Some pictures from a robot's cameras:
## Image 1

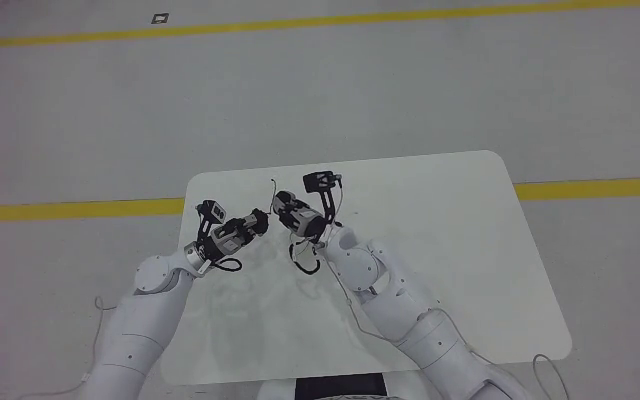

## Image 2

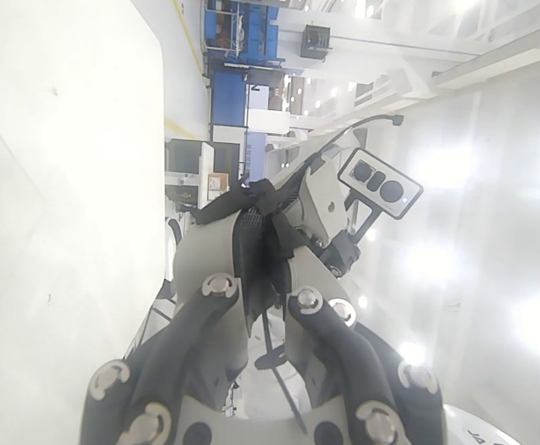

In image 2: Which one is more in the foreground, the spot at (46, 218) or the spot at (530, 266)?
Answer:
the spot at (46, 218)
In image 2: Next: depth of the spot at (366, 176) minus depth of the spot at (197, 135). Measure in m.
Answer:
-4.56 m
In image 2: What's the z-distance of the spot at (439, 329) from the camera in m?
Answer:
4.60 m
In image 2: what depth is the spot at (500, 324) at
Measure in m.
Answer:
3.88 m
